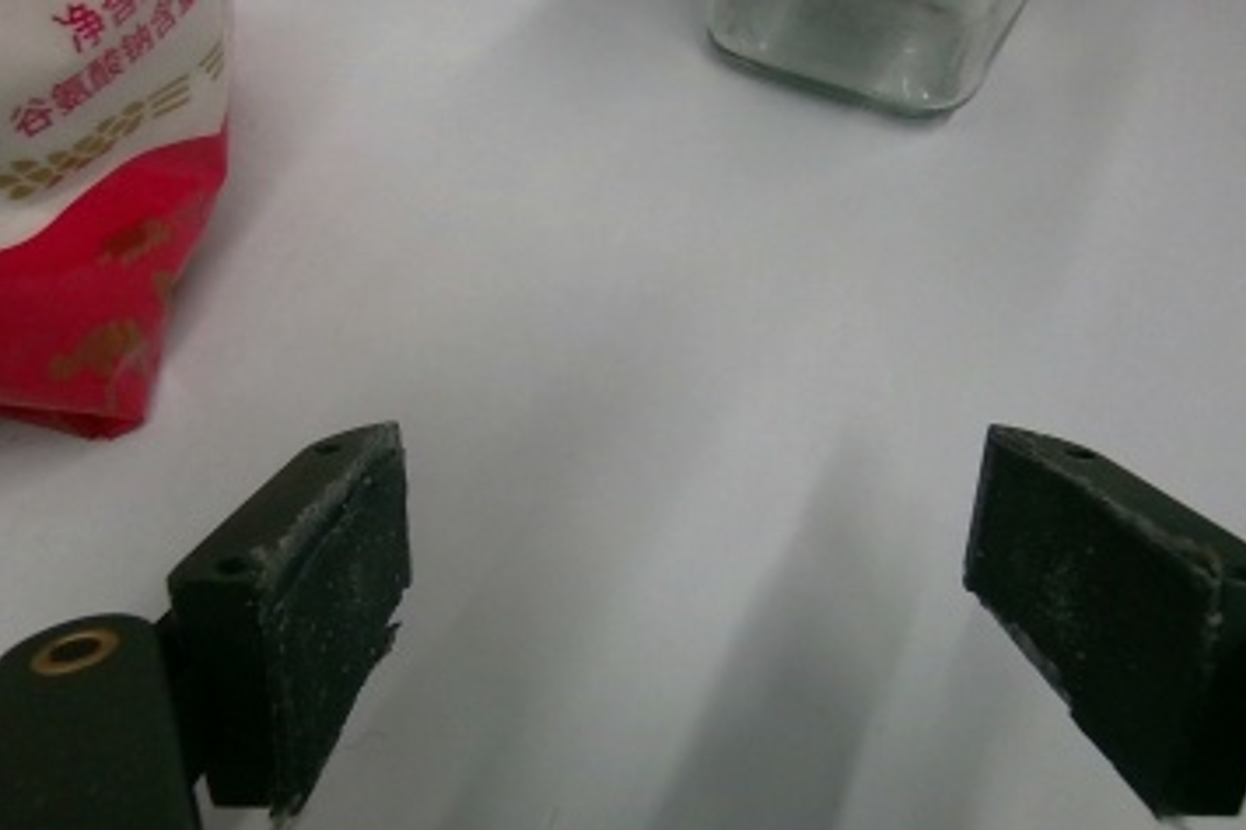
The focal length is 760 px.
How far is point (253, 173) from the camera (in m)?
0.165
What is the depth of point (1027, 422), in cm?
14.9
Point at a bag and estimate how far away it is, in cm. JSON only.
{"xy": [47, 194], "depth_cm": 10.2}
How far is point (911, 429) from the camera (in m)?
0.145
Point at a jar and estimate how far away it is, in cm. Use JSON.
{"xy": [873, 43], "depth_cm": 20.0}
